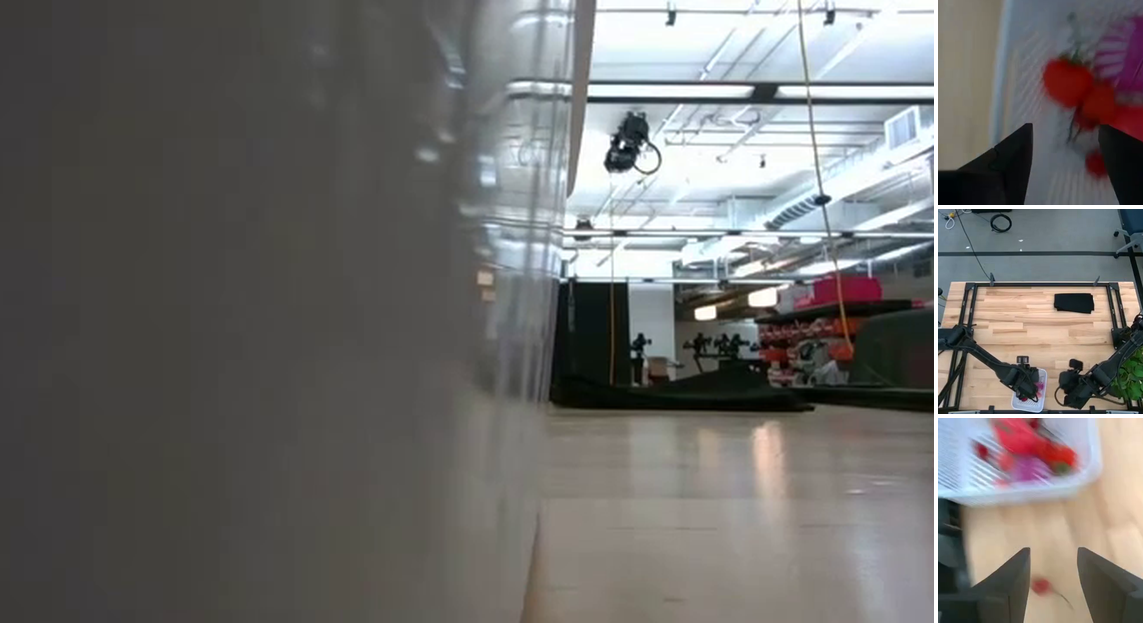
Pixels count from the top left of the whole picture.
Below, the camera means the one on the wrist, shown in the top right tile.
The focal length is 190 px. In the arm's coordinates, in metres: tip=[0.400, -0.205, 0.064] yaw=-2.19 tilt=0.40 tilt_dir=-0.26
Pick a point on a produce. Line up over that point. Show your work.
Produce: pixel (1118, 111)
Going straight down, the gripper lands at: (1071, 123)
Gap right in the image ~ 0.035 m
Gap up in the image ~ 0.013 m
Image right, in the arm's axes = (cos(yaw), sin(yaw)) = (cos(-2.19), sin(-2.19)) = (-0.580, -0.814)
Image up, in the arm's axes = (-sin(yaw), cos(yaw)) = (0.814, -0.580)
Move = gap right * image right + gap up * image up = 0.035 * (-0.580, -0.814) + 0.013 * (0.814, -0.580) = (-0.010, -0.036) m
Goal = tip + move = (0.400, -0.205) + (-0.010, -0.036) = (0.390, -0.241) m
Distance to move = sqrt((-0.010)**2 + (-0.036)**2) = 0.037 m
Lined up already (within 0.02 m)? 0.037 >= 0.02, so no
